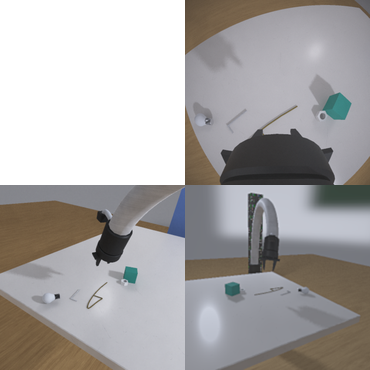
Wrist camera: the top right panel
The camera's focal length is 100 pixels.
What distance is there between the nut at (323, 117) and the hex key at (234, 120)?
a. 125 mm b. 216 mm c. 73 mm d. 42 mm
-> b
Find the depth of the cube at (337, 106).
a. 371 mm b. 203 mm
-> b
Is the nut at (323, 117) in excess of 100 mm from the lens?
a. Yes b. No
-> a
